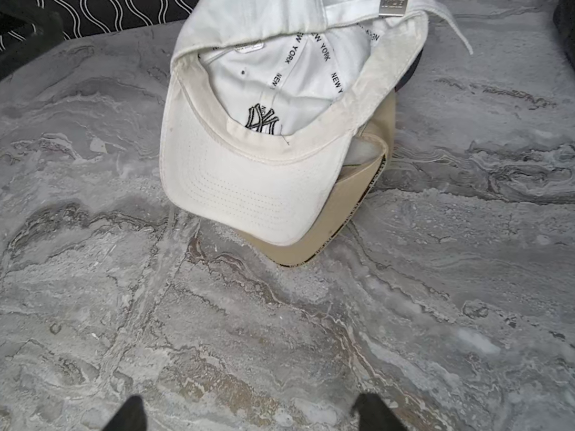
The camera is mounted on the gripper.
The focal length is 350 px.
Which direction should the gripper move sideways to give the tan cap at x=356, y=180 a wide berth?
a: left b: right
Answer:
a
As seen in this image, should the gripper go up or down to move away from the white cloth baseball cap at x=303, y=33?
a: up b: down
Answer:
b
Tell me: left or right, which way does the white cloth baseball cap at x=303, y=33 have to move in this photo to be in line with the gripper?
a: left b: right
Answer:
a
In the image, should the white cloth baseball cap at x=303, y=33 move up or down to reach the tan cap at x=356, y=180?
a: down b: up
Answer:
a
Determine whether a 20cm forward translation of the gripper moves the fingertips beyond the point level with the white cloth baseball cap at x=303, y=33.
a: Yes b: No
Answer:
b
